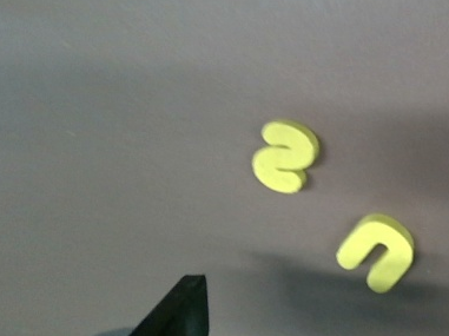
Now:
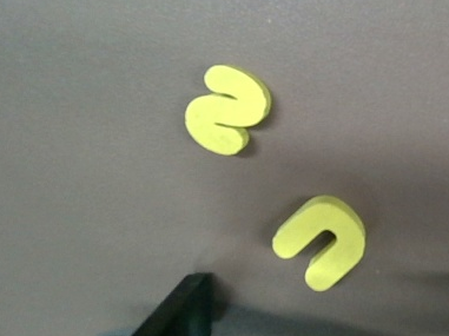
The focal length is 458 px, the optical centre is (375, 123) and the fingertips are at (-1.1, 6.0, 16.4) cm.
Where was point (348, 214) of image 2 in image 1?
[395, 228]
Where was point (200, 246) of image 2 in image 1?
[279, 263]
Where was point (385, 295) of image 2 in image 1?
[438, 289]
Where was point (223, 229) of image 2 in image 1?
[295, 249]
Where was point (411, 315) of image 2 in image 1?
out of view
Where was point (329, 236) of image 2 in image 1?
[382, 248]
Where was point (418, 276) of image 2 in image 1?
out of view
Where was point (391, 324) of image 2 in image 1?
[447, 313]
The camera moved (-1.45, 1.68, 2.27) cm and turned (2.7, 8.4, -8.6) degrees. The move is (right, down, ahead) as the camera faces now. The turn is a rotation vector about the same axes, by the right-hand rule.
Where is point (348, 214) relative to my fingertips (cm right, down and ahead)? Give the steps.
Match in image 1: (395, 228)
Lens distortion: small
With the camera's turn undone = (395, 228) rotated by (-2.7, -8.4, 8.6) degrees = (310, 249)
Parallax in x = 310 - 348 = -38 px
Pixels from centre = 310 - 375 = -65 px
Depth = (focal length · move right - pixels from centre · move ahead) / parallax = (458 · (-1.45) - (-65) · 2.27) / (-38) = (-664.1 - (-147.55)) / (-38) = -516.55 / (-38) = 13.6 cm
Right of the camera = (x - centre x) · depth / focal length = (348 - 375) · 13.6 / 458 = -0.8 cm
Down from the camera = (y - centre y) · depth / focal length = (214 - 123) · 13.6 / 458 = 2.7 cm
From the fingertips = (right, down, depth) - fingertips = (-0.8, 2.7, 13.6) - (-1.1, 6.0, 16.4) = (0.3, -3.3, -2.8) cm
Would the fingertips close on that exact spot? no
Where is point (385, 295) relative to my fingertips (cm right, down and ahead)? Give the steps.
Match in image 1: (438, 289)
Lens distortion: small
With the camera's turn undone = (438, 289) rotated by (-2.7, -8.4, 8.6) degrees = (344, 315)
Parallax in x = 344 - 385 = -41 px
Pixels from centre = 344 - 375 = -31 px
Depth = (focal length · move right - pixels from centre · move ahead) / parallax = (458 · (-1.45) - (-31) · 2.27) / (-41) = (-664.1 - (-70.37)) / (-41) = -593.73 / (-41) = 14.5 cm
Right of the camera = (x - centre x) · depth / focal length = (385 - 375) · 14.5 / 458 = 0.3 cm
Down from the camera = (y - centre y) · depth / focal length = (295 - 123) · 14.5 / 458 = 5.4 cm
From the fingertips = (right, down, depth) - fingertips = (0.3, 5.4, 14.5) - (-1.1, 6.0, 16.4) = (1.4, -0.6, -1.9) cm
Would the fingertips close on that exact spot? yes
